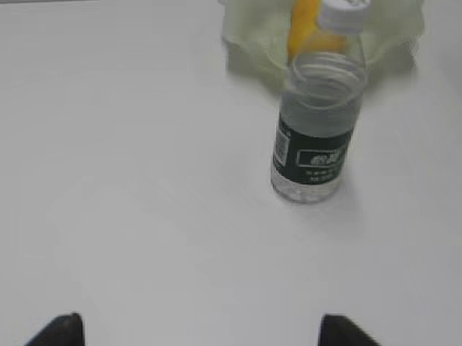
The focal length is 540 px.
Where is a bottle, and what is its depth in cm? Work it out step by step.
Position in the image: (327, 77)
Edges: (285, 84), (360, 103)
Span in the image = √((360 - 285)² + (103 - 84)²) = 77 px
True span ≈ 5.3 cm
Distance = focal length · true span / span in the image = 540 · 5.3 / 77 = 37.2 cm
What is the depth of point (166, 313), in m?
0.386
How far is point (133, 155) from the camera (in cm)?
49.5
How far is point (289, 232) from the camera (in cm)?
43.0
